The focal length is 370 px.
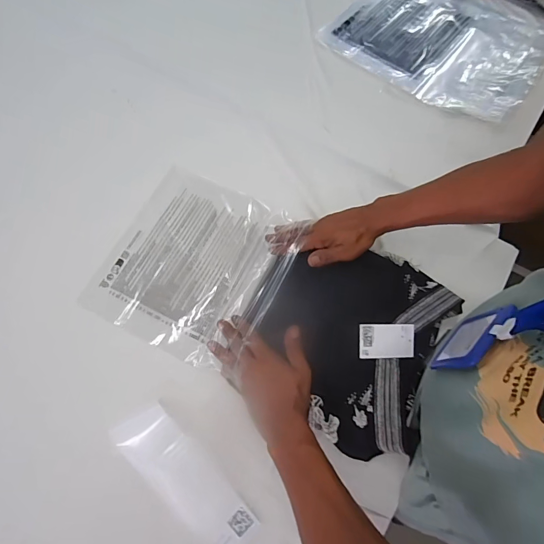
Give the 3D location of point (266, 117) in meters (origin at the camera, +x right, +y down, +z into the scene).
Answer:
(-0.009, -0.308, 0.709)

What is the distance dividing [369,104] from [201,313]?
49.6 cm

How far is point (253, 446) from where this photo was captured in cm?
52.5

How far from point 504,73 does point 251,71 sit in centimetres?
51.8

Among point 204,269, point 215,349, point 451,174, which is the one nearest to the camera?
point 451,174

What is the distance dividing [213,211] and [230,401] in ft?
1.04

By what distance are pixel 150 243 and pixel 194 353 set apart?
0.21 meters

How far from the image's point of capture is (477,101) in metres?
0.65

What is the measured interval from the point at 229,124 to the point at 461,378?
0.62 m

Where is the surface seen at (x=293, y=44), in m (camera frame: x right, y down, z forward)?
(0.048, -0.501, 0.769)

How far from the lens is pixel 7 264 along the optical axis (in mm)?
842

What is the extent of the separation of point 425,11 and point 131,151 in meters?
0.72

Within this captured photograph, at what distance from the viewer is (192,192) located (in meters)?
0.68

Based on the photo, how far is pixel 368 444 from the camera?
0.48 m

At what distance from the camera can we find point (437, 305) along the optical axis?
1.662ft

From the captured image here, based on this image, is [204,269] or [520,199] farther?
[204,269]

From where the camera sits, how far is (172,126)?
2.502 feet

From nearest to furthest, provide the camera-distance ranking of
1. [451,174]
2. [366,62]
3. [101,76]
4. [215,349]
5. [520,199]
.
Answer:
[520,199] → [451,174] → [215,349] → [366,62] → [101,76]

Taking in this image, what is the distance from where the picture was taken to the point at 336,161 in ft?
2.13

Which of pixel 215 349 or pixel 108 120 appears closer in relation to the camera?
pixel 215 349

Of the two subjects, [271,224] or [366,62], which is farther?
[366,62]

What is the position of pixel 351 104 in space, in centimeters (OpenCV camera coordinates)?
(15.3, -32.6, 67.8)

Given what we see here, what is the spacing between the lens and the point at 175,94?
787mm
